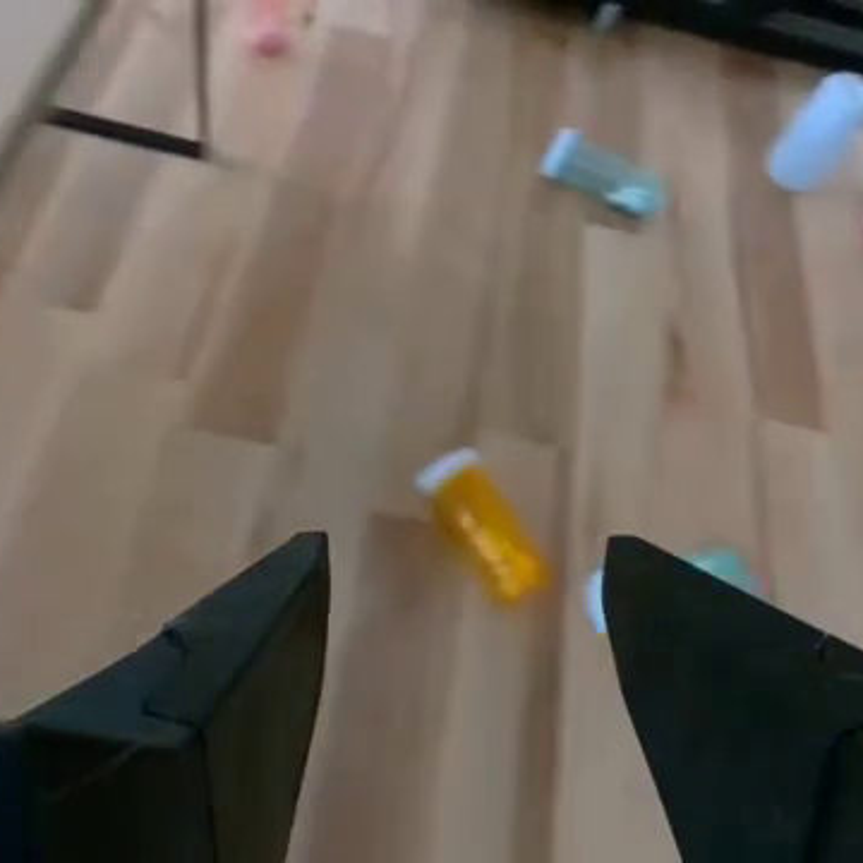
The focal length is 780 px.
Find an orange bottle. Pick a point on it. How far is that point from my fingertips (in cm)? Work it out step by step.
Where the fingertips would meet: pixel (482, 574), depth ≈ 11.0 cm
Orange bottle: pixel (471, 507), depth ≈ 31.8 cm
Ahead = object depth - fingertip depth = 31.8 - 11.0 = 20.8 cm
Right of the fingertips ≈ 1.5 cm
Down from the fingertips ≈ 0.9 cm
Distance = √(ahead² + right² + down²) = √(20.8² + 1.5² + 0.9²) = 20.9 cm
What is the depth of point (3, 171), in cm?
19.9
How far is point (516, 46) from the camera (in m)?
0.496
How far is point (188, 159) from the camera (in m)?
0.400
